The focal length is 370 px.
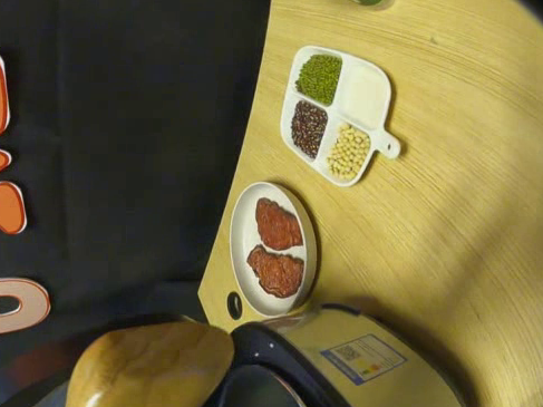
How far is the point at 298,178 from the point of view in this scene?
505 mm

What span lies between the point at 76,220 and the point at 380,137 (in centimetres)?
49.8

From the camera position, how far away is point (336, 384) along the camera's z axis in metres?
0.196

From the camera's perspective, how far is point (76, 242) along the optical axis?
571mm

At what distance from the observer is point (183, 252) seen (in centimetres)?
72.6

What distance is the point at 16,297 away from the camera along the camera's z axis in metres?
0.559

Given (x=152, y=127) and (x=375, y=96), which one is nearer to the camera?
(x=375, y=96)

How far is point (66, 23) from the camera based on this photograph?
1.198 feet

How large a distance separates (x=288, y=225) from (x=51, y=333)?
63.8 cm

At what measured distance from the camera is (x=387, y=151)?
35.1cm

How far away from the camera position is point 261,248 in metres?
0.558

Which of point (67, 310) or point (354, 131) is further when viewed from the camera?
point (67, 310)

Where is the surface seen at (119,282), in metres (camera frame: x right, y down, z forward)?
(-0.317, 0.189, 0.687)

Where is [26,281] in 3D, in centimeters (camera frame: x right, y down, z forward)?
(-46.6, 16.3, 55.4)

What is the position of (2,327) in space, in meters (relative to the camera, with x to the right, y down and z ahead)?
(-0.584, 0.305, 0.582)

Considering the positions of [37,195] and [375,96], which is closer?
[375,96]

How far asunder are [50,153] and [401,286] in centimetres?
50.9

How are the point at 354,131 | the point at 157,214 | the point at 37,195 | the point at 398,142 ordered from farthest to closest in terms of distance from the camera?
the point at 157,214 > the point at 37,195 > the point at 354,131 > the point at 398,142

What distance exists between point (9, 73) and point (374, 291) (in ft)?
1.787

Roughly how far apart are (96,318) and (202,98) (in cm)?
60.6

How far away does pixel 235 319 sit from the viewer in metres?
0.673

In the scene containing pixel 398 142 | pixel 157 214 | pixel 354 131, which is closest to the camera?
pixel 398 142

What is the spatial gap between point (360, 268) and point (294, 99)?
0.244m
